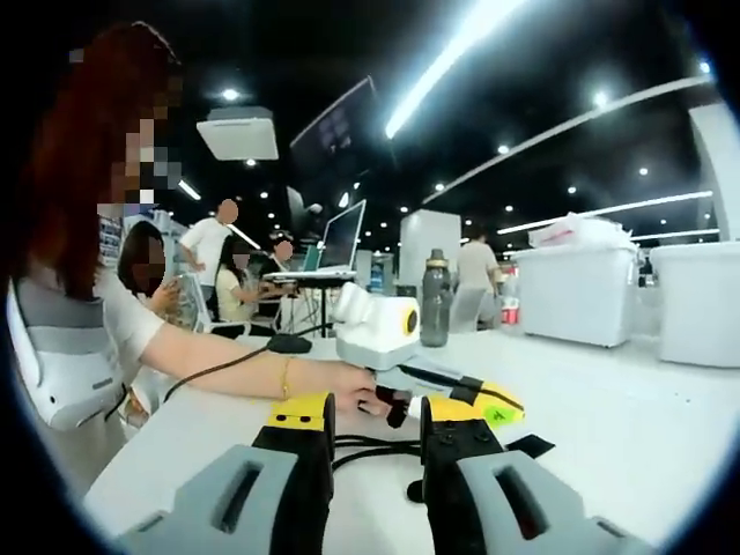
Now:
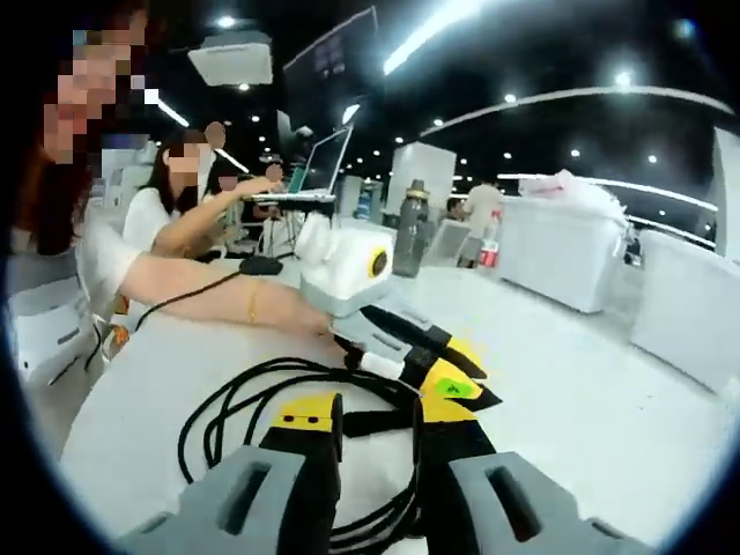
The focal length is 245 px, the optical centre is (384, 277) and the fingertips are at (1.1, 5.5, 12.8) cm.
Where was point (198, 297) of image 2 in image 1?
[226, 371]
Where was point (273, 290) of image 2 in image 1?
[305, 365]
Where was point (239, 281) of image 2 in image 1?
[268, 356]
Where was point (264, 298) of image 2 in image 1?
[295, 372]
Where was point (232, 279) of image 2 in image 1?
[260, 354]
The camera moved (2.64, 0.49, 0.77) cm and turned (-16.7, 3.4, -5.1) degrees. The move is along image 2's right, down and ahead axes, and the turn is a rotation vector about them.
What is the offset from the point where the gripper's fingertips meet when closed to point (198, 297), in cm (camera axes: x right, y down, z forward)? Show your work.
In image 1: (226, 371)
Lens distortion: too large to triangulate
Depth: about 23.7 cm
Right of the camera: about -22.9 cm
Down from the camera: about 2.5 cm
Offset = (right, down, depth) - fingertips = (-22.9, 2.5, 23.7) - (1.1, 5.5, 12.8) = (-24.0, -3.0, 10.9) cm
If I closed now, would that point be between the fingertips? no
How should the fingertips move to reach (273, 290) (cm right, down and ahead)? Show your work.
In image 1: (305, 365)
Lens distortion: too large to triangulate
Depth: about 25.7 cm
Right of the camera: about -12.5 cm
Down from the camera: about 1.5 cm
Offset = (right, down, depth) - fingertips = (-12.5, 1.5, 25.7) - (1.1, 5.5, 12.8) = (-13.6, -4.0, 12.9) cm
If I closed now, would that point be between the fingertips? no
